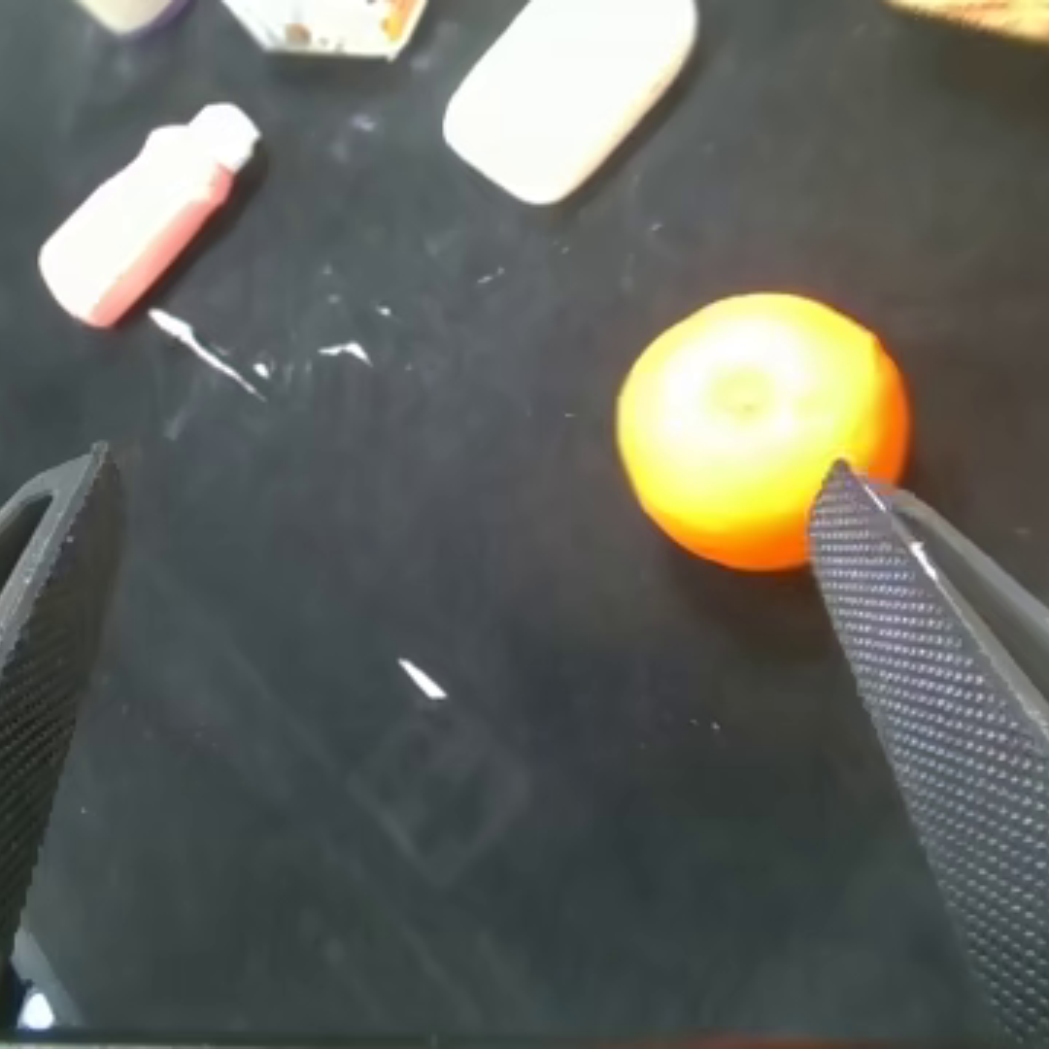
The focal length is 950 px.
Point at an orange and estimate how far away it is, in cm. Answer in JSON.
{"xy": [759, 423], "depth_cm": 23.8}
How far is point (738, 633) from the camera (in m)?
0.277
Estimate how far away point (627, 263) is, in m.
0.324
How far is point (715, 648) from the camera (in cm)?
27.9
